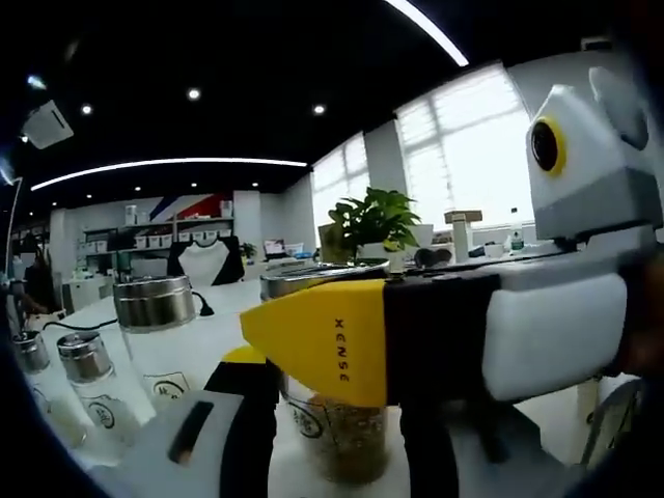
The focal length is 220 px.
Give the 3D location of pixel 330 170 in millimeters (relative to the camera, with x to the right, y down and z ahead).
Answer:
(-154, -1430, 3940)

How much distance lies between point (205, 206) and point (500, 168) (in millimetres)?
5580

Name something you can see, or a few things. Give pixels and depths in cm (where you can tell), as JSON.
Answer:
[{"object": "white pot", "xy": [372, 251], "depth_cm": 83.8}, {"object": "taller white bottle", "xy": [161, 342]}]

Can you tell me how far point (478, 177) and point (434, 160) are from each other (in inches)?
23.68

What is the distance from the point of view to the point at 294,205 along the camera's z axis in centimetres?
518.3

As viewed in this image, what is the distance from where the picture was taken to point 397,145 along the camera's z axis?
2.589m

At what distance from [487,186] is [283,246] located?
295.3cm

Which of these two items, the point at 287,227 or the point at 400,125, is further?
the point at 287,227

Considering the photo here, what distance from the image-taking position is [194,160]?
285.9 cm

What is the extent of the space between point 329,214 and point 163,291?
916 mm

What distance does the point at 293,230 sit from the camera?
17.345ft

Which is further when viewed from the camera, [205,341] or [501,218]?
[501,218]

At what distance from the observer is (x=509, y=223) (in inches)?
63.68

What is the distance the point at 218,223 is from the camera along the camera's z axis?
178.16 inches

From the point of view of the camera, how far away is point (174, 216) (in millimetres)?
3869

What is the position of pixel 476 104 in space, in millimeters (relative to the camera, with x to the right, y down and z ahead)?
(1500, -1545, 1633)

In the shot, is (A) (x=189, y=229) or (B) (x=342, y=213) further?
(A) (x=189, y=229)

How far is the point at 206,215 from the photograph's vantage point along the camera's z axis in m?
4.458
